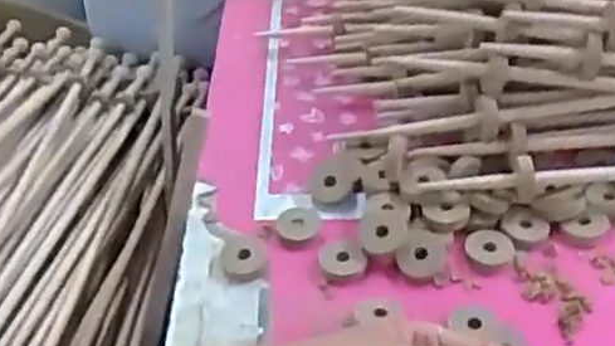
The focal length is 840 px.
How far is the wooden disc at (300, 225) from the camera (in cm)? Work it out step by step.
Edge pixels: (273, 225), (320, 225)
Actual span ≈ 3.6 cm
Span in the image = 320 - 273 = 47 px
Distance from the camera = focal length × actual span / span in the image = 840 × 3.6 / 47 = 64.3 cm
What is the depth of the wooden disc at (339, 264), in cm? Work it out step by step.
Edge pixels: (318, 261), (367, 261)
Actual span ≈ 3.6 cm
Span in the image = 367 - 318 = 49 px
Distance from the camera = focal length × actual span / span in the image = 840 × 3.6 / 49 = 61.7 cm
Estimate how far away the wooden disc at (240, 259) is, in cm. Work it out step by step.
Edge pixels: (219, 259), (268, 259)
Actual span ≈ 3.5 cm
Span in the image = 268 - 219 = 49 px
Distance from the camera = focal length × actual span / span in the image = 840 × 3.5 / 49 = 60.0 cm
